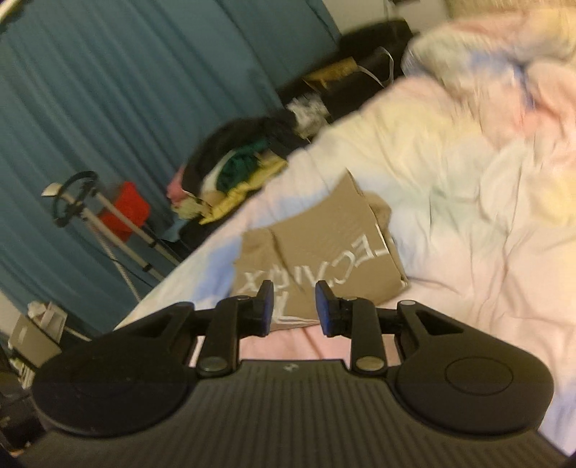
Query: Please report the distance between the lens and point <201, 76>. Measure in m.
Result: ~1.300 m
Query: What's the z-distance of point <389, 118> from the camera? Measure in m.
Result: ~0.513 m
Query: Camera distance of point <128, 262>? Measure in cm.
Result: ~127.4 cm
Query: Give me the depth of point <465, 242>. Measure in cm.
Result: ~28.7 cm
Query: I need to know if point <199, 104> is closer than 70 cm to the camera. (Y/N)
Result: N
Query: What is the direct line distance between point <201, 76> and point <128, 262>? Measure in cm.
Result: ~112.4 cm
